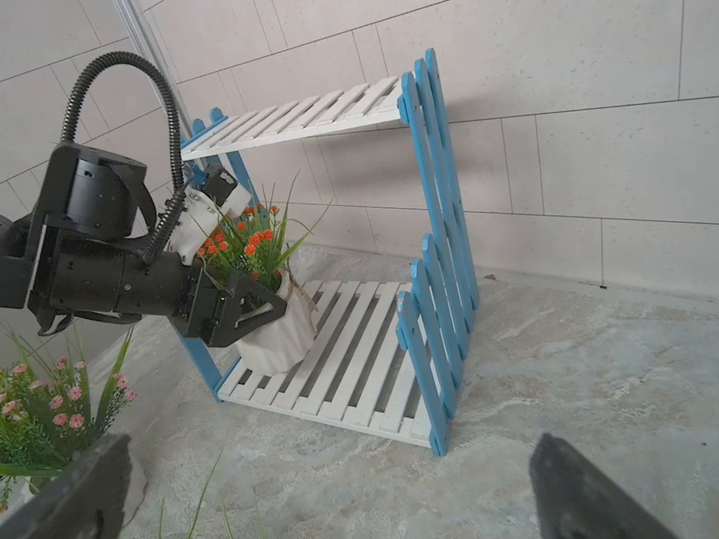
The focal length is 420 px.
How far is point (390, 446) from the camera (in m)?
0.41
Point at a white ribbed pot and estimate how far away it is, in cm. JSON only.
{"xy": [275, 346], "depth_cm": 48.5}
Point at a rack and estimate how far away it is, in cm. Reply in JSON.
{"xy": [378, 376], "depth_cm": 48.4}
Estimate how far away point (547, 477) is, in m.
0.09
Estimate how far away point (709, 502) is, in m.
0.30
